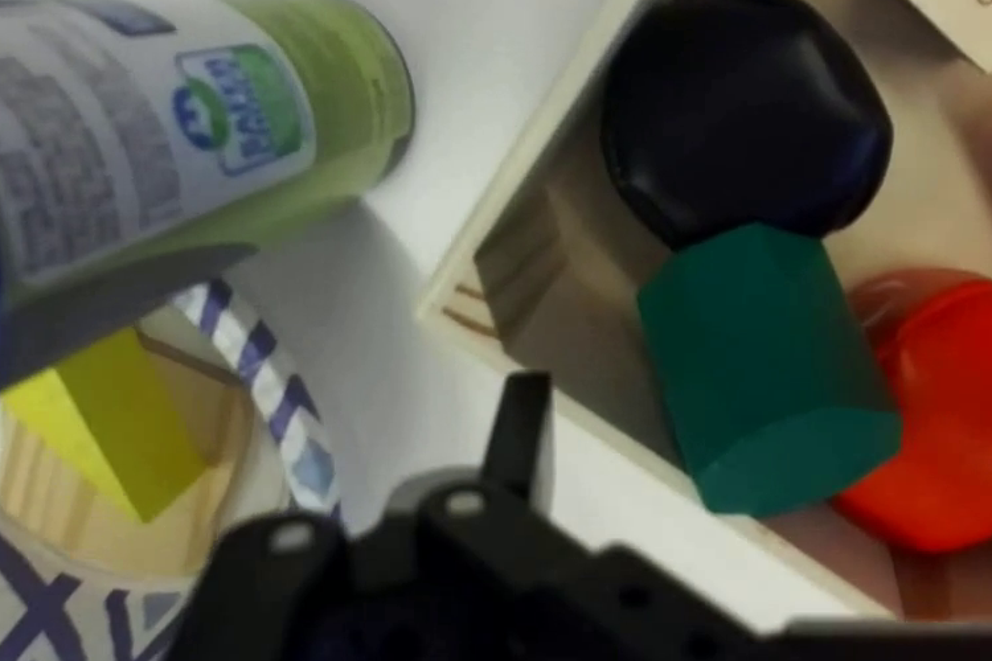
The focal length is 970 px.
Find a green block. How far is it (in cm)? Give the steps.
Location: (775, 391)
Opposite edges: (713, 238), (815, 502)
Span in pixels = √((815 - 713)² + (502 - 238)²) = 283 px
Actual span ≈ 4.9 cm
Distance from the camera = focal length × actual span / span in pixels = 970 × 4.9 / 283 = 16.8 cm
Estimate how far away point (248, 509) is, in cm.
25.4
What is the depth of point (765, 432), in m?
0.151
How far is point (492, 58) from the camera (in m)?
0.216
